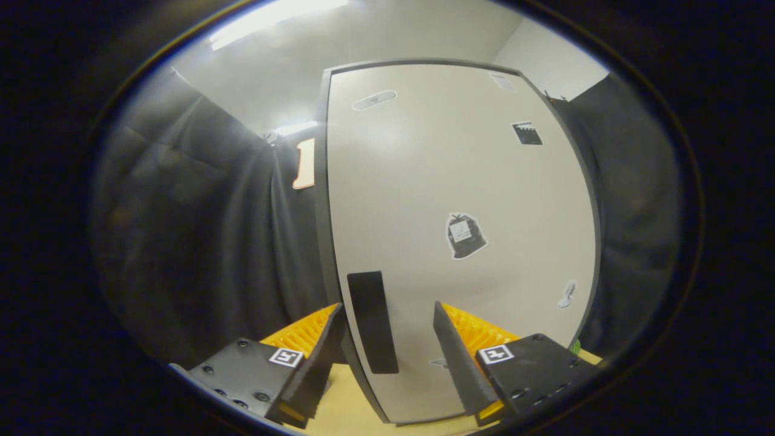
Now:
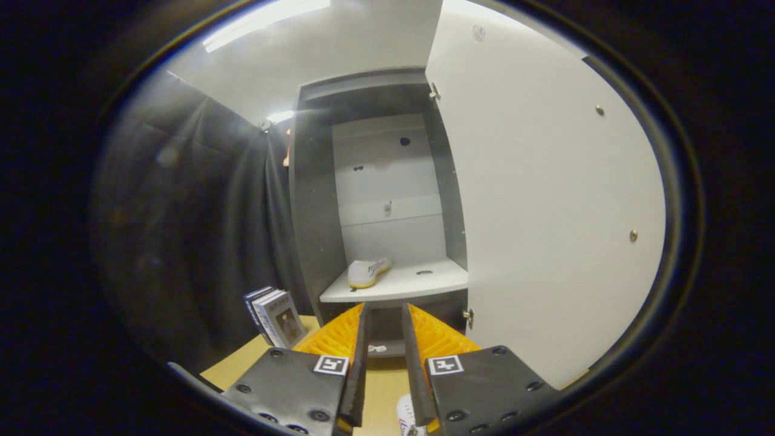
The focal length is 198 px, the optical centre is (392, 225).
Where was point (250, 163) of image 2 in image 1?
[252, 183]
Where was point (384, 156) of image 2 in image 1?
hidden
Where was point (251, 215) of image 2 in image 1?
[254, 245]
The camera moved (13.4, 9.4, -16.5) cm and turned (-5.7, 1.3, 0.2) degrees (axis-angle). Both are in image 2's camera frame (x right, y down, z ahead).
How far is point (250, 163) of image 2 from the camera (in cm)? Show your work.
Same point in image 1: (252, 183)
Lens distortion: too large to triangulate
Depth ≈ 84.2 cm
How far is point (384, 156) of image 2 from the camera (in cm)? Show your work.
Same point in image 1: hidden, so can't triangulate
Depth ≈ 64.5 cm
